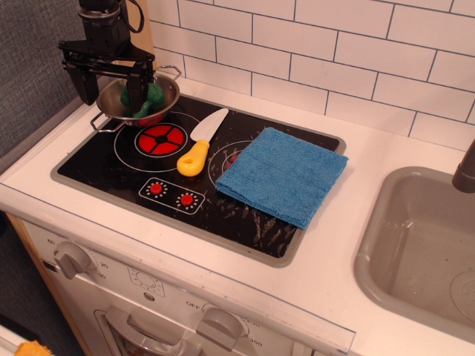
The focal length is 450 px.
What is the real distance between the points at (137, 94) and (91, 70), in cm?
5.6
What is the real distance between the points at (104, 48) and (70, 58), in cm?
4.9
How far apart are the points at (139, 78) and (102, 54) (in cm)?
4.3
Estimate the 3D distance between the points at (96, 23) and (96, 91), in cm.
10.0
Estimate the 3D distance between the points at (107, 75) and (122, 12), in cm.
6.7
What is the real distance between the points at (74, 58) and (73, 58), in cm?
0.2
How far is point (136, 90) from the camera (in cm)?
47.4
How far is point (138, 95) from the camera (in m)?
0.478
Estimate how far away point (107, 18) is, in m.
0.426
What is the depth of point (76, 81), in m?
0.482
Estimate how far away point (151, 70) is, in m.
0.470
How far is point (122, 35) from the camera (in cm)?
46.4
